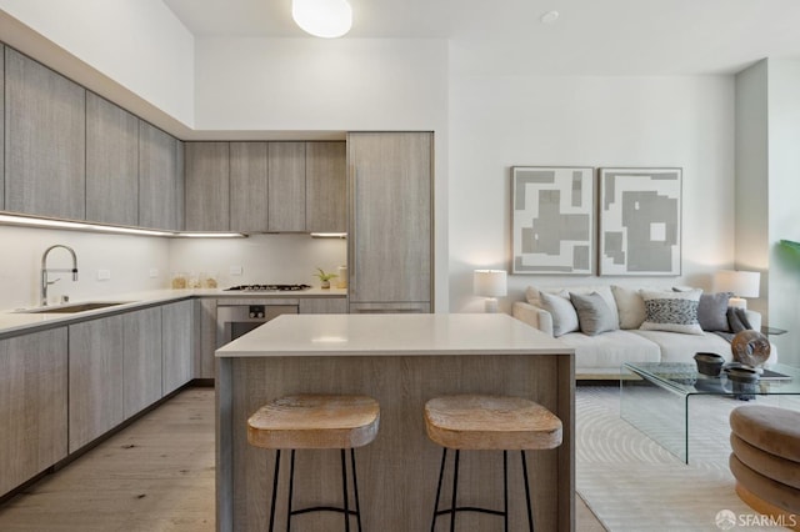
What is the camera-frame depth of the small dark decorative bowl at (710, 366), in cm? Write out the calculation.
Opposite edges: (694, 360), (724, 360)
Real size parallel to the image plane ≈ 19.3 cm
Size in the image = 724 − 694 = 30 px
Focal length ≈ 410 px
Depth = focal length × real size ÷ size in the image = 410 × 19.3 ÷ 30 = 263.8 cm
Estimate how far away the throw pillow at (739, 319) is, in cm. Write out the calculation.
Opposite edges: (730, 306), (735, 333)
Real size parallel to the image plane ≈ 25.0 cm
Size in the image = √((735 − 730)² + (333 − 306)²) = 27 px
Depth = focal length × real size ÷ size in the image = 410 × 25.0 ÷ 27 = 379.6 cm
